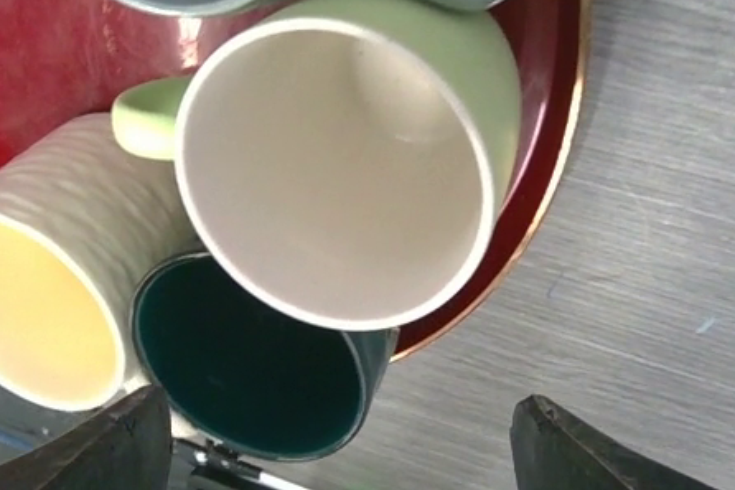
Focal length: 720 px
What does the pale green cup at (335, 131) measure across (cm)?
approx. 9.3 centimetres
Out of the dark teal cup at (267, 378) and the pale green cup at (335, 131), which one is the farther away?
the dark teal cup
